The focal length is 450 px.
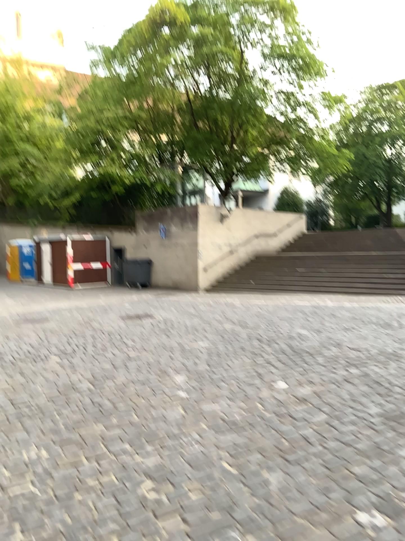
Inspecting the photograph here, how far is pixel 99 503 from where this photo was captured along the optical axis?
101 inches

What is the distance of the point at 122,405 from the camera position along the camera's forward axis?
4133mm

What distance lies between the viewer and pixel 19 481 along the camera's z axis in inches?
112

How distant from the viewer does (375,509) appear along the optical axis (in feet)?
7.94

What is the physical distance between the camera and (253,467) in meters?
2.92

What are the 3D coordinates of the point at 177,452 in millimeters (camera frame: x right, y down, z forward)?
(-182, 1276, 3146)

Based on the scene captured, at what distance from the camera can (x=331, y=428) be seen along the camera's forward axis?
11.3ft

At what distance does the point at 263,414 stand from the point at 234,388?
2.36 feet

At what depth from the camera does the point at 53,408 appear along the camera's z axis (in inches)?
164

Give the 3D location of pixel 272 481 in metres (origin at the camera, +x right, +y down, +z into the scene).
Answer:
(0.42, 1.29, 2.74)

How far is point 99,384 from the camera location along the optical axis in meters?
4.78

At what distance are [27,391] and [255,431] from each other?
8.32 ft

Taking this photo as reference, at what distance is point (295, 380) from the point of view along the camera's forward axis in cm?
471

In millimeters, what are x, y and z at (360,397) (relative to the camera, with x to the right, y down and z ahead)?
(1431, 1165, 4102)
